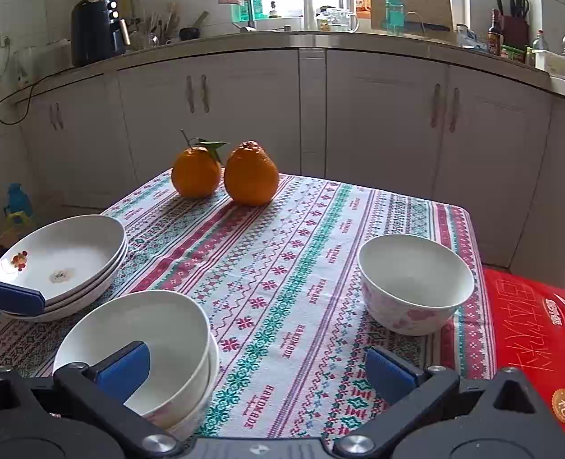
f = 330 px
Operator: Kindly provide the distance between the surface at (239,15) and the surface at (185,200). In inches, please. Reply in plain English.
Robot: The real-world distance between the surface at (239,15) and the surface at (185,200) is approximately 51.2 inches.
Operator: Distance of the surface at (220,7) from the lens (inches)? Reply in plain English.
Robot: From where the picture was taken, the surface at (220,7) is about 53.7 inches away.
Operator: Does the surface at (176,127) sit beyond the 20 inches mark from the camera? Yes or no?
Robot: Yes.
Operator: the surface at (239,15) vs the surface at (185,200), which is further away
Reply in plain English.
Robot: Of the surface at (239,15) and the surface at (185,200), the one with the larger depth is the surface at (239,15).
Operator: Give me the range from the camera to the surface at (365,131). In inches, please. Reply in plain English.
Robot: From the lens, the surface at (365,131) is about 40.8 inches away.
